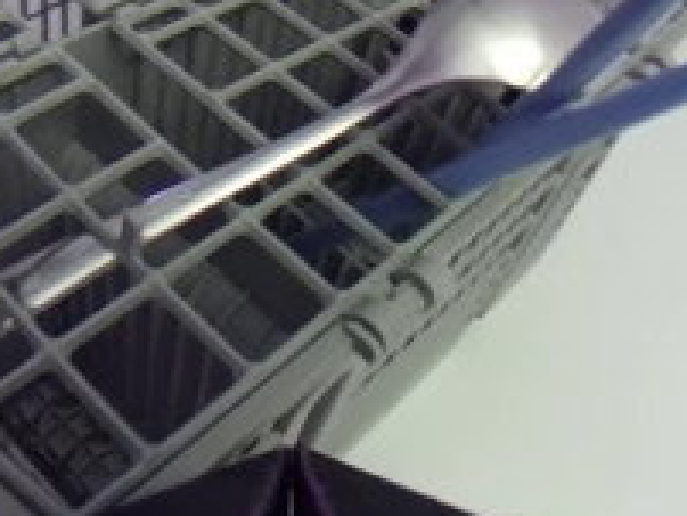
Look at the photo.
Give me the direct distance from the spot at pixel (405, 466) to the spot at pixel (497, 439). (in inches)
1.3 inches
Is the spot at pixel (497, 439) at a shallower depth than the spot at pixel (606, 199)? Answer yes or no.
yes
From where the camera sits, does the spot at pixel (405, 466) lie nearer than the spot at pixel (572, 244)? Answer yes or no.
yes
